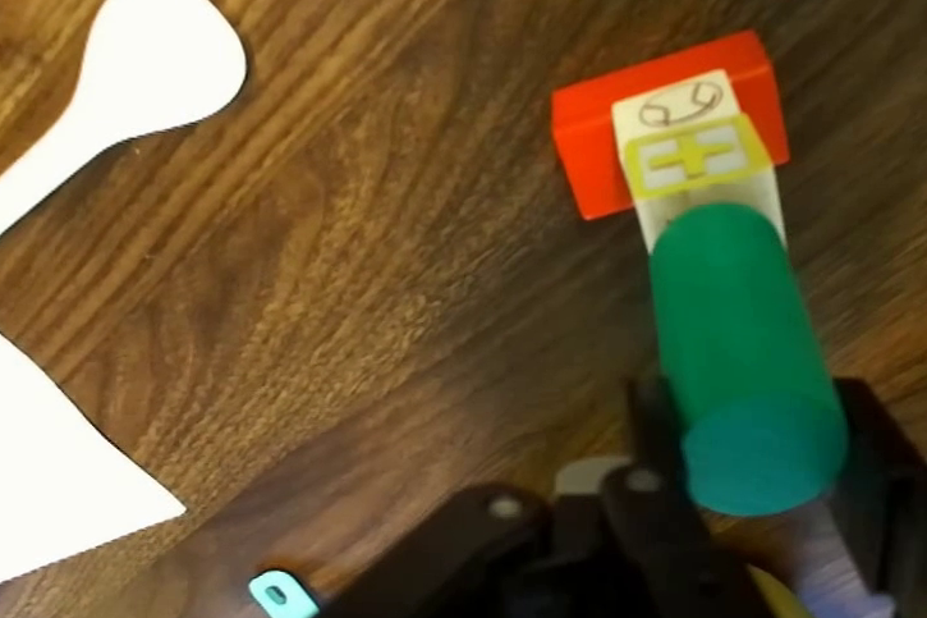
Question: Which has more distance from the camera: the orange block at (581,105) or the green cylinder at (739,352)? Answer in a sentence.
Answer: Measured from the camera, the farther of the green cylinder at (739,352) and the orange block at (581,105) is the orange block.

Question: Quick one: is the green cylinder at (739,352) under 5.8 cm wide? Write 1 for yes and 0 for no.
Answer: 1

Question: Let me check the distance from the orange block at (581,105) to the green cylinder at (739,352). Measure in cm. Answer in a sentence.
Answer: distance from the orange block at (581,105) to the green cylinder at (739,352) is roughly 12.2 cm

